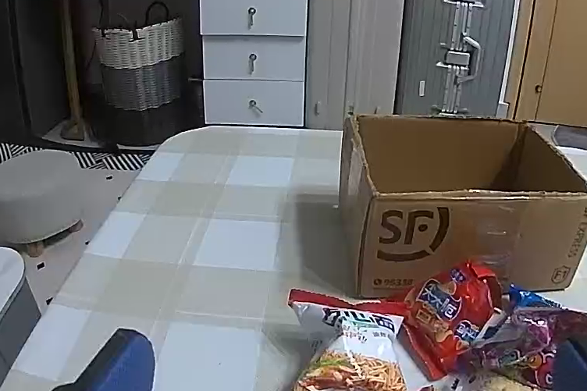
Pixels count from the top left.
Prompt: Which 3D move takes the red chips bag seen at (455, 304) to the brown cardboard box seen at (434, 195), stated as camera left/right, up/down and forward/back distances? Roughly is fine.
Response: 1 inch to the left, 3 inches up and 1 inch forward.

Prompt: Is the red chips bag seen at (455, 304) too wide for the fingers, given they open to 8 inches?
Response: No.

